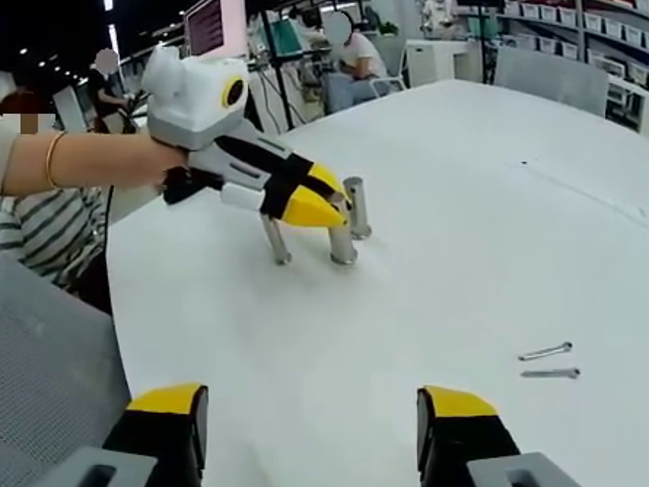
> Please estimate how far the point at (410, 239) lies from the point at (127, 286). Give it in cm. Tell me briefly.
Looks like 34.8 cm.
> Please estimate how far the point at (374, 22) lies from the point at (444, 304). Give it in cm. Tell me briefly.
Looks like 533.7 cm.
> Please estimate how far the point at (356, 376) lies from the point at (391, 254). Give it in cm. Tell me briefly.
Looks like 13.4 cm.
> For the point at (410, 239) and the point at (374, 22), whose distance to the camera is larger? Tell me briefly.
The point at (374, 22), I'd say.
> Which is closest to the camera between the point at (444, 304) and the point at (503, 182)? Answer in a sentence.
The point at (444, 304) is closer.
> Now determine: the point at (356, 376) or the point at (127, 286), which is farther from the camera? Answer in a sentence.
The point at (127, 286), it's more distant.
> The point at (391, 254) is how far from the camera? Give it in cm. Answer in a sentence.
That's 30.1 cm.
